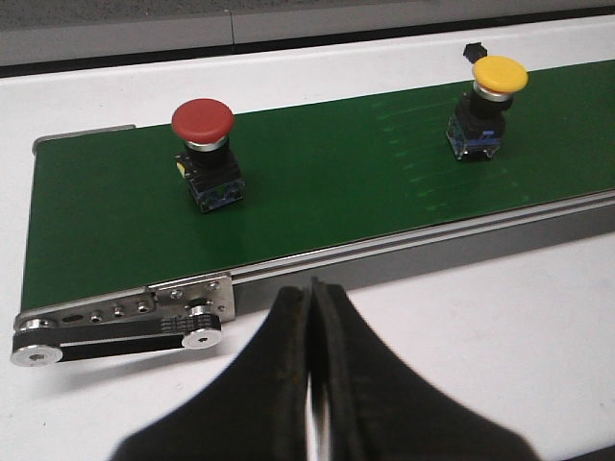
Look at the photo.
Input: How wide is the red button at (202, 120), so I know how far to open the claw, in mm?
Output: 36 millimeters.
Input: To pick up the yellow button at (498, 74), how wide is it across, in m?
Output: 0.036 meters.
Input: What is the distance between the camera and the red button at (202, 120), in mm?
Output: 288 millimeters.
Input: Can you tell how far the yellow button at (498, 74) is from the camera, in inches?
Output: 13.0 inches.
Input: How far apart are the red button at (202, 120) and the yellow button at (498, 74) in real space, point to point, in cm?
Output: 20.4 centimeters.
